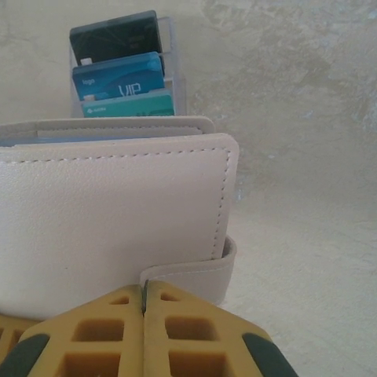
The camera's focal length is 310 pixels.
sideways and up-down fingertip shift to the credit cards located at (118, 74): left by 1.1 inches, up by 1.4 inches
L/R of the beige card holder located at (99, 204) w.r.t. gripper: left
camera-to-beige card holder located at (99, 204) distance: 3.2 inches
depth at the credit cards located at (118, 74): 11.4 inches
wrist frame vert delta from the gripper axis to the beige card holder located at (99, 204): up by 1.2 inches
